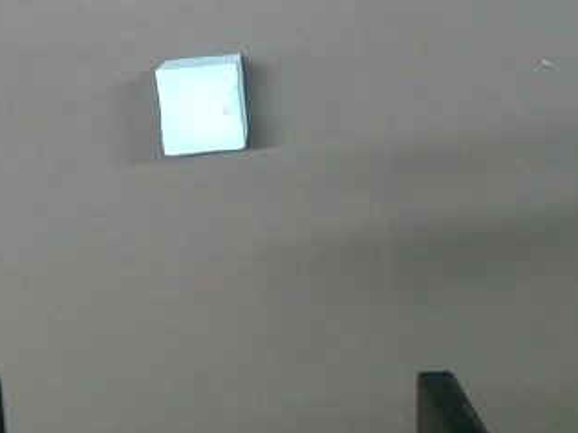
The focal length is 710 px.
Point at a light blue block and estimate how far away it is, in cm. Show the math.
Pixel: (202, 90)
Edge pixels: (162, 108), (244, 101)
Apparent span = sqrt((244 - 162)**2 + (108 - 101)**2) = 82 px
Physical span ~ 5.8 cm
Distance from the camera = focal length * physical span / apparent span = 710 * 5.8 / 82 = 50.2 cm
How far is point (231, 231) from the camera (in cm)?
58.0
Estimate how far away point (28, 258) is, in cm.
59.1
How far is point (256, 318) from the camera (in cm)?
59.7
